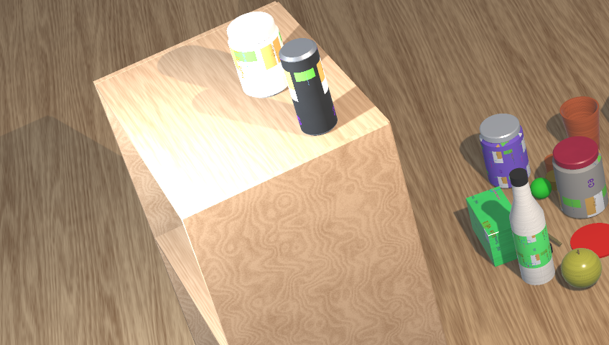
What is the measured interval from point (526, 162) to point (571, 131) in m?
0.10

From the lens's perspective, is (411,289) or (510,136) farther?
(510,136)

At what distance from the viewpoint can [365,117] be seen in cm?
225.2

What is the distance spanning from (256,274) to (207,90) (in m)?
0.31

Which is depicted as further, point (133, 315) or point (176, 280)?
point (133, 315)

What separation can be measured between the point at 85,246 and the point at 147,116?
0.92 metres

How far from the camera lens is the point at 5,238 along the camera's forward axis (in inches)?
131.32

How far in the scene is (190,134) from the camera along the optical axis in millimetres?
2322

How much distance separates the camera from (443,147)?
10.574 feet

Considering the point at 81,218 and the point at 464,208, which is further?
the point at 81,218

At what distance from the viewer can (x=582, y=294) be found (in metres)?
2.81

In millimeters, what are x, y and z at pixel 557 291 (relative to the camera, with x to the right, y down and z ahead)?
(442, 208, 2826)

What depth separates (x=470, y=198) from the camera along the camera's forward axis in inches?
116.50

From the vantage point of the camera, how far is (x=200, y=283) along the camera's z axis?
100.68 inches

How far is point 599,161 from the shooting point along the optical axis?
2897 millimetres

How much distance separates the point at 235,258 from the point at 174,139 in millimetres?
207

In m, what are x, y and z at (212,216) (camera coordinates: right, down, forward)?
(-0.125, 0.060, 2.185)

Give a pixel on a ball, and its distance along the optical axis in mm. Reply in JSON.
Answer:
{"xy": [541, 187], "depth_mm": 3003}

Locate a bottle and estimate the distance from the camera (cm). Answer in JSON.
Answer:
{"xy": [529, 232], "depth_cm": 277.6}
